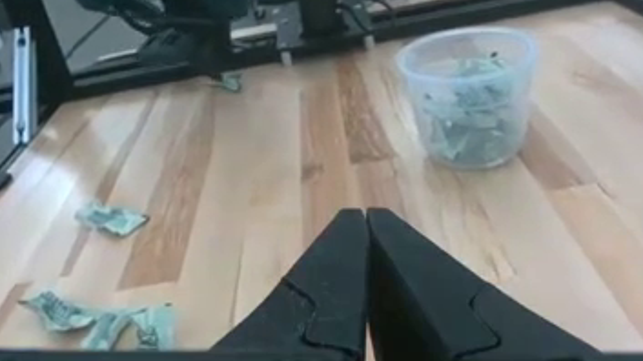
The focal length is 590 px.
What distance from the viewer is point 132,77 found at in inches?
29.98

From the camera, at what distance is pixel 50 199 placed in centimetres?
55.1

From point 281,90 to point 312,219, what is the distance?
26.1cm

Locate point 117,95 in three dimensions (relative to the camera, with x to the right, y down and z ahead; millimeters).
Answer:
(-265, -110, 753)

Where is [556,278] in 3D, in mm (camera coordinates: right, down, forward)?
(139, 57, 360)

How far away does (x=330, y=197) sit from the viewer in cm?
47.4

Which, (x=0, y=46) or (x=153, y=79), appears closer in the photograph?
(x=153, y=79)

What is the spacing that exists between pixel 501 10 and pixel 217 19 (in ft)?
1.204

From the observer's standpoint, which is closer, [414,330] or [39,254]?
[414,330]

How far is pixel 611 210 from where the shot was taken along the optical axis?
402 mm

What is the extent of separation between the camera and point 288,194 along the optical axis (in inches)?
19.25

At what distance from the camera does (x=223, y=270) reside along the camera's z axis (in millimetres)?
420

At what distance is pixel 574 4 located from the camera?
74.2cm

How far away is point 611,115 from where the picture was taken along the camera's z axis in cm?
50.1

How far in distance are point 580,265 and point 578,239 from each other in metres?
0.025

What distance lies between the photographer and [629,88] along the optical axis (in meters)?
0.534

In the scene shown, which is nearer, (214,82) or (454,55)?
(454,55)

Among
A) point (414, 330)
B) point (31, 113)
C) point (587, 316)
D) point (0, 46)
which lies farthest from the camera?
point (0, 46)

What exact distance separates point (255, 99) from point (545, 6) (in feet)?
1.286

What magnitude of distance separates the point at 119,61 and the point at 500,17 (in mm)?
522

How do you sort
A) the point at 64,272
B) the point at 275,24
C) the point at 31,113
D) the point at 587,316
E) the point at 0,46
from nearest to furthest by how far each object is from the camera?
the point at 587,316, the point at 64,272, the point at 31,113, the point at 275,24, the point at 0,46

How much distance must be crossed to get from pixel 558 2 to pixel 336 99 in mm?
340

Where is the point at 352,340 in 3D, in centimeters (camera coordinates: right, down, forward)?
(0.3, 1.6, 6.3)
